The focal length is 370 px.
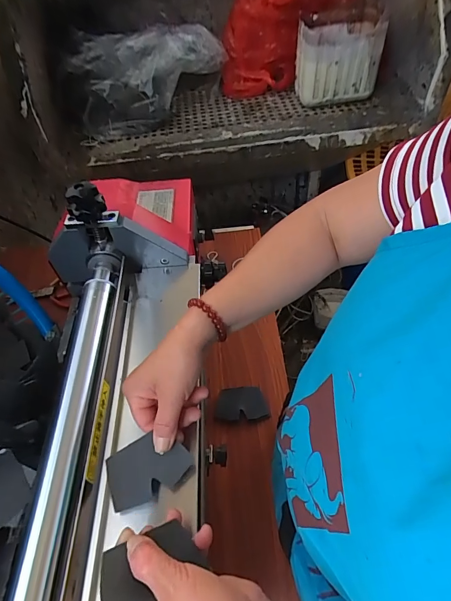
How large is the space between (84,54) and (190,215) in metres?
0.641

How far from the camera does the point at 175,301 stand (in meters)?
0.525

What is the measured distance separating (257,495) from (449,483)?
0.435 meters

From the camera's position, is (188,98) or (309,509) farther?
(188,98)

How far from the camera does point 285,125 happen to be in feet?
3.118

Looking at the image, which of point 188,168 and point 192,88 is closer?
point 188,168

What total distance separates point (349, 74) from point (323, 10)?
6.93 inches

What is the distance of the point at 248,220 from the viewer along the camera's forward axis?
1341 millimetres

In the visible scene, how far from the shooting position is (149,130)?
1.001 metres

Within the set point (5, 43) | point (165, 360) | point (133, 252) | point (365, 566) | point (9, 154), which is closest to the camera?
point (365, 566)

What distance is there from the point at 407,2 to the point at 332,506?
1089 millimetres

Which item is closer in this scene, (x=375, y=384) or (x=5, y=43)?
(x=375, y=384)

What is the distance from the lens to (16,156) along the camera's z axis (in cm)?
101.9

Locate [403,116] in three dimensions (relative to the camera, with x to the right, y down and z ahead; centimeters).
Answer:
(45.8, -47.6, 95.1)

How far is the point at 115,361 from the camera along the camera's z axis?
1.715ft

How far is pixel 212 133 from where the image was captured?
95.9cm

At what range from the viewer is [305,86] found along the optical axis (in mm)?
926

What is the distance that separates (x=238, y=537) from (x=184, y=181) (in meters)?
0.581

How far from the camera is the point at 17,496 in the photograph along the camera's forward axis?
35.9 centimetres

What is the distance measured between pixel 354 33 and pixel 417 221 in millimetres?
896

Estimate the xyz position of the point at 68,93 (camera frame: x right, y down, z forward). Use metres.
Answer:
(-0.403, -0.531, 0.948)

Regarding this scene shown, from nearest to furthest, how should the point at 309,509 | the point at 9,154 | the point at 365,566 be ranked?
the point at 365,566 < the point at 309,509 < the point at 9,154

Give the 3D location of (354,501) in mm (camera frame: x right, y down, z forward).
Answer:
(73, 114, 209)
